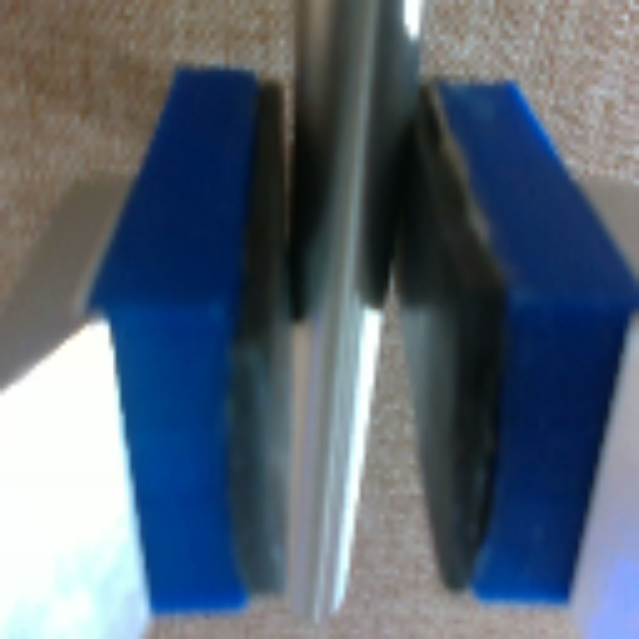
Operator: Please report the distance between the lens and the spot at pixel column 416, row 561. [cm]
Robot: Roughly 18.3 cm from the viewpoint.
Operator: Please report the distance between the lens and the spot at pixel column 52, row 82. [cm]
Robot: Roughly 12.2 cm from the viewpoint.
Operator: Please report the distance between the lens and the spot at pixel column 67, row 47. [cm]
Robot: Roughly 11.9 cm from the viewpoint.
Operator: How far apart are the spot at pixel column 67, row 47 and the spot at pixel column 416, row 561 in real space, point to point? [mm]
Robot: approx 136 mm
